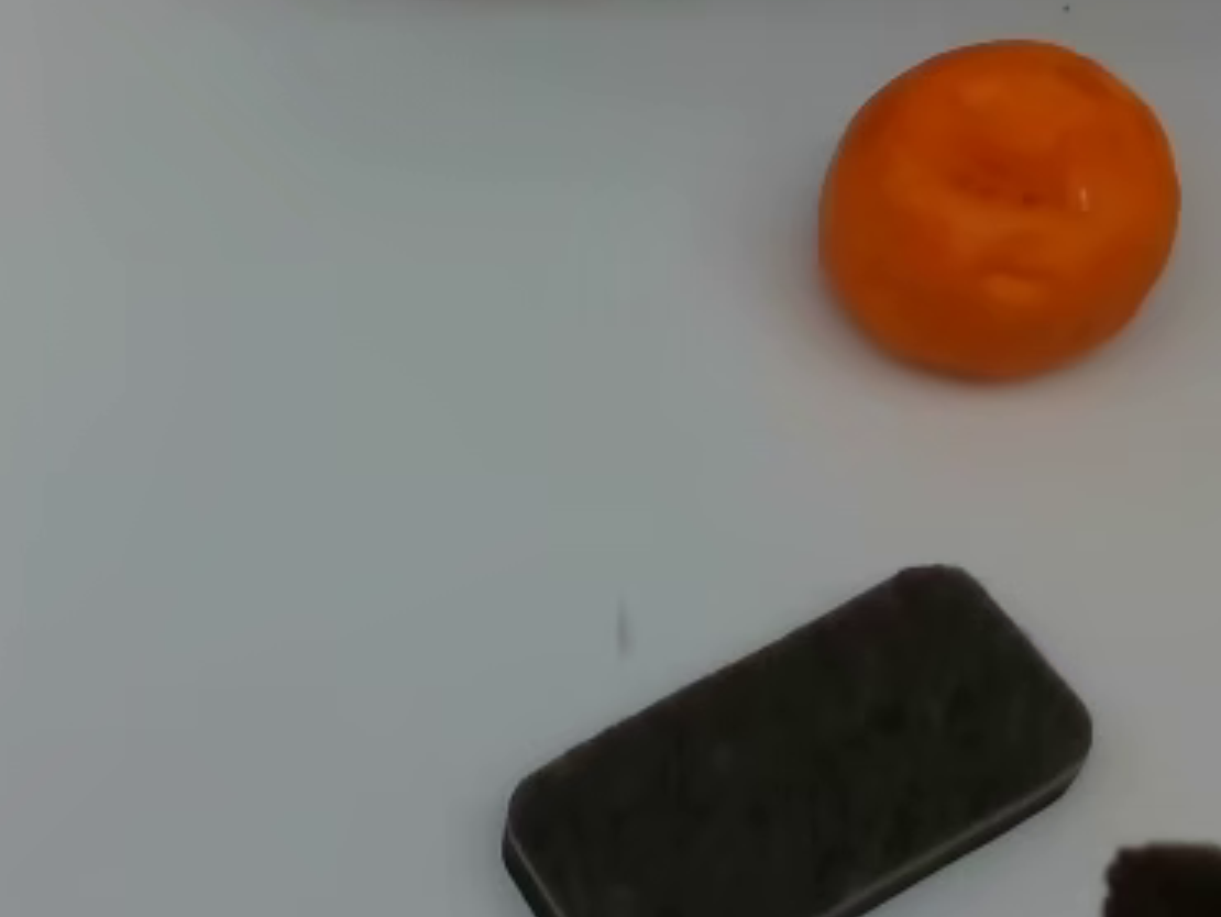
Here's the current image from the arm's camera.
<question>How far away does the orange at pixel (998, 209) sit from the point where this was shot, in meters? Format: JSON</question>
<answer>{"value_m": 0.420}</answer>
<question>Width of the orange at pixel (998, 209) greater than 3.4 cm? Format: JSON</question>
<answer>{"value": true}</answer>
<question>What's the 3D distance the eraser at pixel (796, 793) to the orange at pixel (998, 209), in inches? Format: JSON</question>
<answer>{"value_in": 5.2}</answer>
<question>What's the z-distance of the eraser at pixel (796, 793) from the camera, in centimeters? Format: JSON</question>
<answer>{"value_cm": 37.8}</answer>
